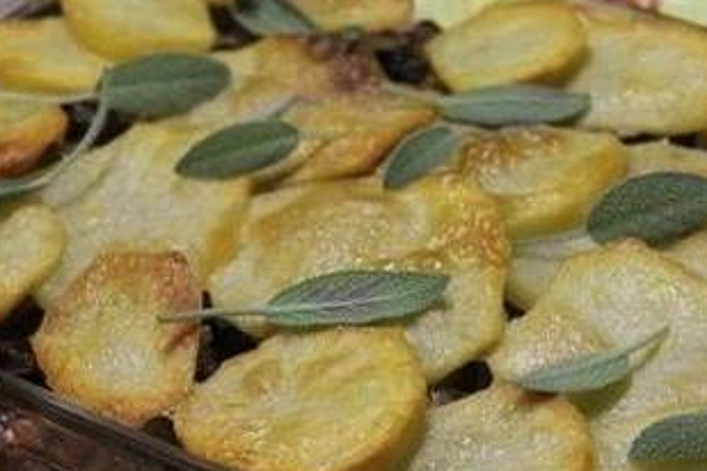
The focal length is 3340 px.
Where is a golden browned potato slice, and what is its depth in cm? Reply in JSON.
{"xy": [680, 376], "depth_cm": 64.0}
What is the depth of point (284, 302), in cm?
65.8
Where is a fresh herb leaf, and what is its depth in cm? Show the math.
Position in the image: (339, 300)
Endpoints: (159, 318), (445, 286)
Apparent span = √((445 − 159)² + (318 − 286)²) = 288 px
Real span ≈ 5.6 cm
Distance = focal length × real span ÷ apparent span = 3340 × 5.6 ÷ 288 = 64.9 cm
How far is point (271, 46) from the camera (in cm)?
75.0
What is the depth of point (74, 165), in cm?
71.7
